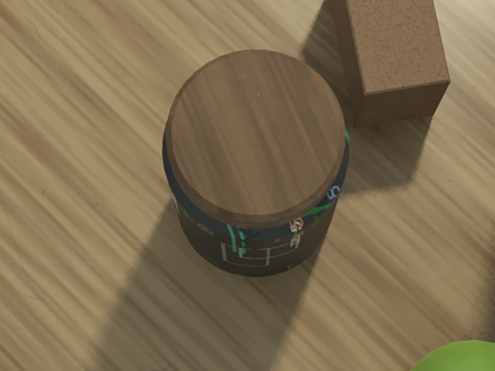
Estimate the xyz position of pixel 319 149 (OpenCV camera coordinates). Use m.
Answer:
(0.024, -0.012, 0.397)

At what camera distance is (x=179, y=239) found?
1.637 feet

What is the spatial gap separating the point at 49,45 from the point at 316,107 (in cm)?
16.5

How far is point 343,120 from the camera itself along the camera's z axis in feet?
1.32

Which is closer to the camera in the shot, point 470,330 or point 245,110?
point 245,110

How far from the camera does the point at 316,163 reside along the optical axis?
39.6 cm

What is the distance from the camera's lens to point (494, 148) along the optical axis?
50.7 centimetres

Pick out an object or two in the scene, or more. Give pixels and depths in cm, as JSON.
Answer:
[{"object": "jar", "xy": [255, 161], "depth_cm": 39.6}]

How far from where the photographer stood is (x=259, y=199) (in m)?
0.39

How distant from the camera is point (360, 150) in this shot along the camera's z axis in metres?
0.51

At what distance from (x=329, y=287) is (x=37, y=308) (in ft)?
0.40

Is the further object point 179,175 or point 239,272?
point 239,272

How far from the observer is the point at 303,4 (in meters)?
0.52

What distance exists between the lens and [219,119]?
1.312 ft

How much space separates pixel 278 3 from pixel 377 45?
0.07 meters

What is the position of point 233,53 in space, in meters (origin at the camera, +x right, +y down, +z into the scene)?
(-0.005, -0.045, 0.406)

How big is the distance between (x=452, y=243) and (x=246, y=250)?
0.361 ft

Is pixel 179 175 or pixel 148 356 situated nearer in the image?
pixel 179 175
